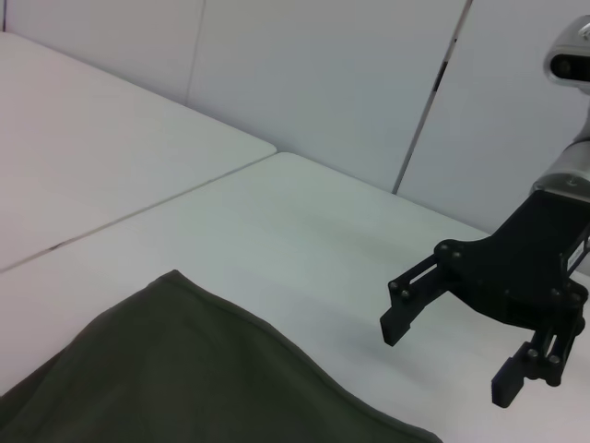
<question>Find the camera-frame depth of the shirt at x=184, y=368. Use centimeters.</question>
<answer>39.2</answer>
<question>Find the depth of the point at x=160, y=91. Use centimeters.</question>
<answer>94.8</answer>
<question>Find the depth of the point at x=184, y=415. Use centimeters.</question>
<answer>35.7</answer>
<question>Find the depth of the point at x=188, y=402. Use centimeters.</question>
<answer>36.7</answer>
